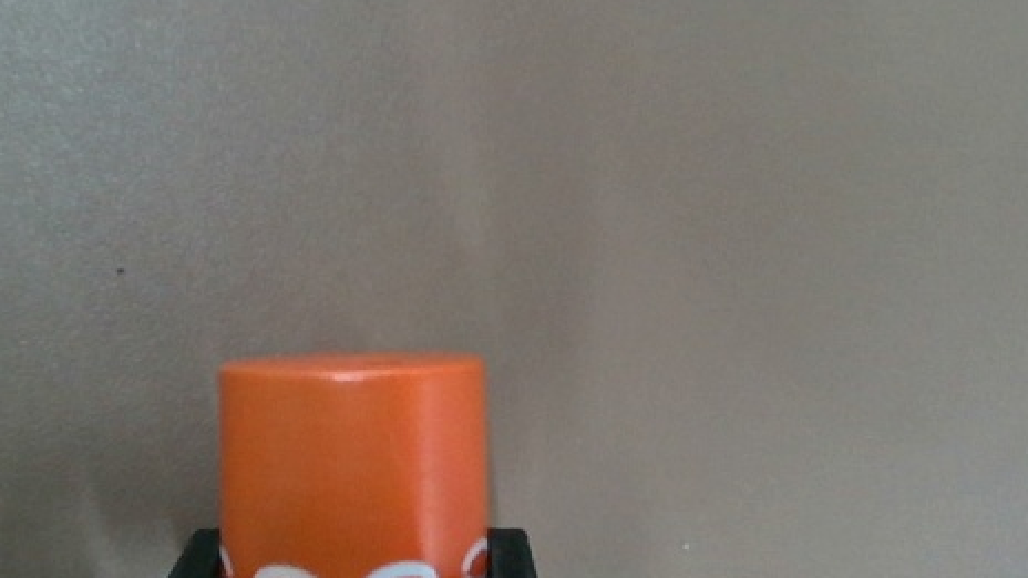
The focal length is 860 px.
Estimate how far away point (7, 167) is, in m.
0.155
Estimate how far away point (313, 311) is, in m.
0.168
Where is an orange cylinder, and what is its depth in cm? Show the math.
Position in the image: (351, 452)
Opposite edges: (222, 565), (485, 562)
Span in pixels = sqrt((485 - 222)^2 + (565 - 562)^2) = 263 px
True span: about 4.2 cm
Distance from the camera = focal length * true span / span in pixels = 860 * 4.2 / 263 = 13.7 cm
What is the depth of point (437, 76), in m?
0.177
